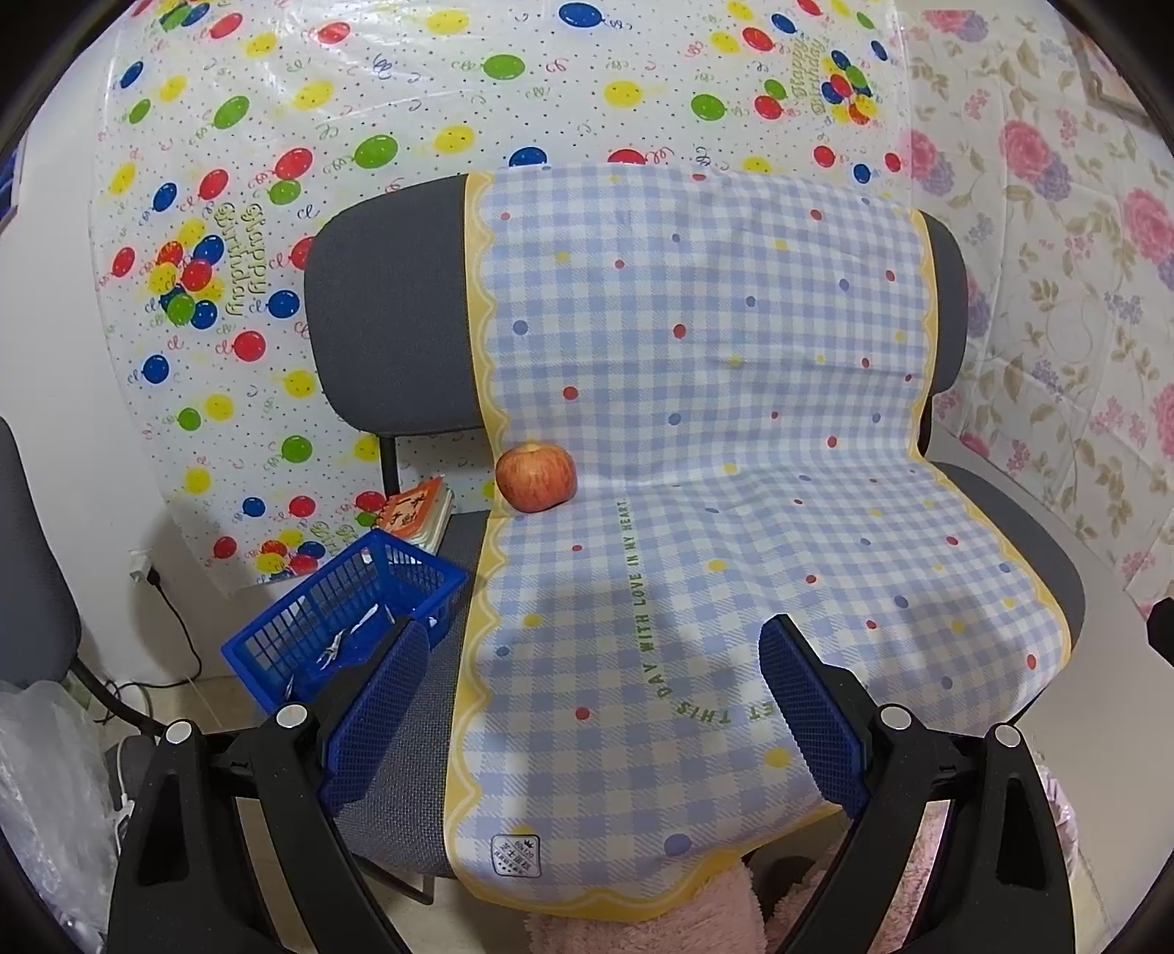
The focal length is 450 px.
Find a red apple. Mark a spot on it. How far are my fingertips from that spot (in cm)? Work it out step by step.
Where the fingertips would meet: at (590, 618), depth: about 13.1 cm
Red apple: at (536, 475), depth: about 43.9 cm
Ahead = object depth - fingertip depth = 43.9 - 13.1 = 30.8 cm
Right of the fingertips: about -5.4 cm
Down from the fingertips: about -5.9 cm
Distance = sqrt(ahead^2 + right^2 + down^2) = sqrt(30.8^2 + (-5.4)^2 + (-5.9)^2) = 31.8 cm
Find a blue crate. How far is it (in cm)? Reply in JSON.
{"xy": [381, 571], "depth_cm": 35.0}
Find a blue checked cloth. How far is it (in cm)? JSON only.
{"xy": [723, 346], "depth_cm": 44.3}
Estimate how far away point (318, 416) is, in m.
0.523
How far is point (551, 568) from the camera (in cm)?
39.2
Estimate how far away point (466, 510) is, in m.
0.678
